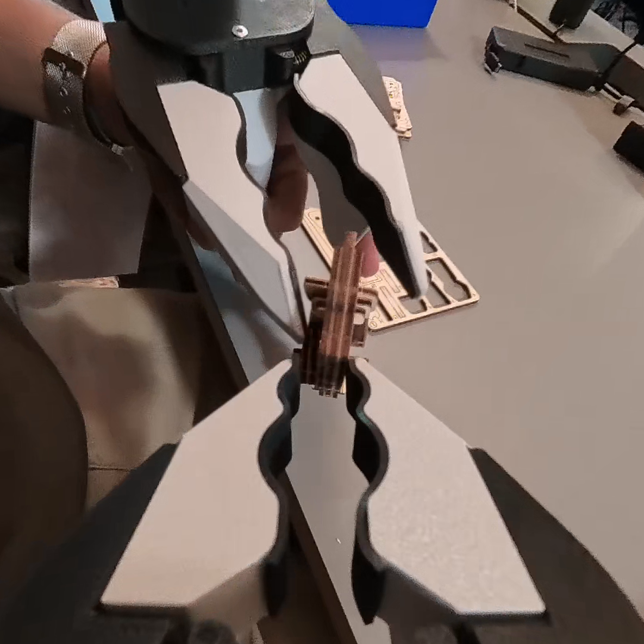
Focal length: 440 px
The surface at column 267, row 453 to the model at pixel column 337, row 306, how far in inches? around 2.1 inches
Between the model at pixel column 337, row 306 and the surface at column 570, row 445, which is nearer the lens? the model at pixel column 337, row 306
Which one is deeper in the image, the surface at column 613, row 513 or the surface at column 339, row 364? the surface at column 613, row 513
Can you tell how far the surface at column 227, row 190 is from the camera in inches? around 6.1 inches
